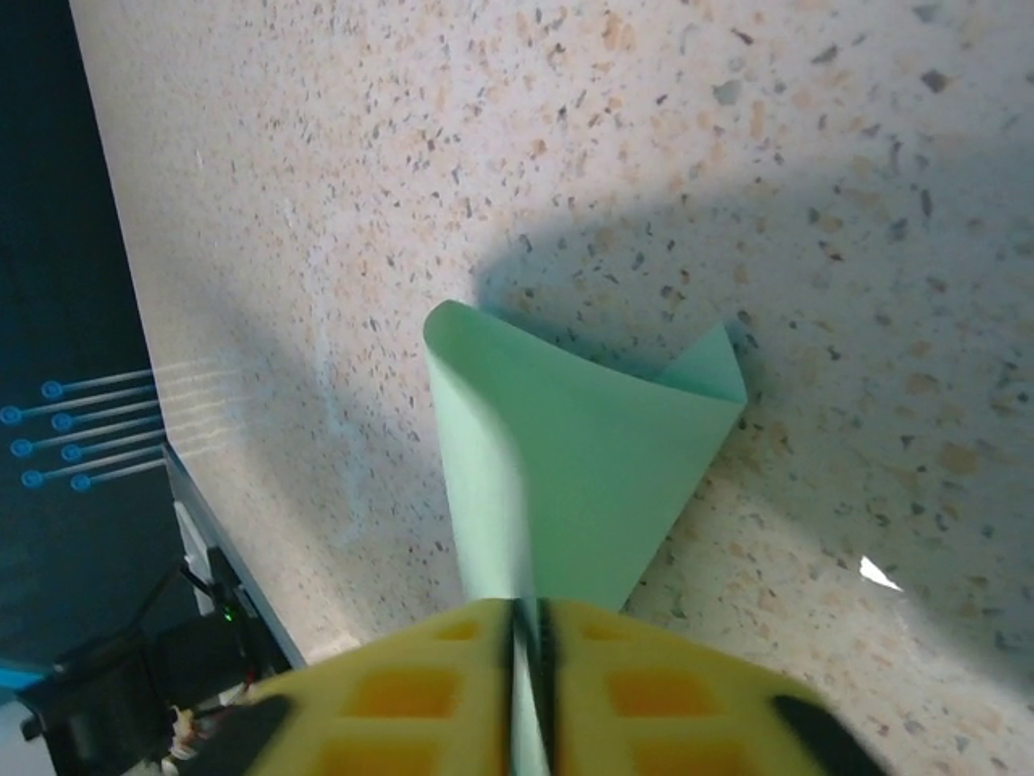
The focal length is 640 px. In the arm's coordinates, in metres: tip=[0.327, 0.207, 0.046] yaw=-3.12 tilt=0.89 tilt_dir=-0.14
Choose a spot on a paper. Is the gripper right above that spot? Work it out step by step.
Paper: pixel (600, 469)
Where the gripper would land: (695, 535)
Error right in the image ~ -0.013 m
Error up in the image ~ 0.013 m
Image right, in the arm's axes = (cos(yaw), sin(yaw)) = (cos(-3.12), sin(-3.12)) = (-1.000, -0.022)
Image up, in the arm's axes = (-sin(yaw), cos(yaw)) = (0.022, -1.000)
Move = error right * image right + error up * image up = -0.013 * (-1.000, -0.022) + 0.013 * (0.022, -1.000) = (0.013, -0.013) m
New position = tip + move = (0.327, 0.207) + (0.013, -0.013) = (0.340, 0.194) m
Length of the move = sqrt(0.013**2 + (-0.013)**2) = 0.018 m
Lined up (within 0.02 m)? 0.018 < 0.02, so yes
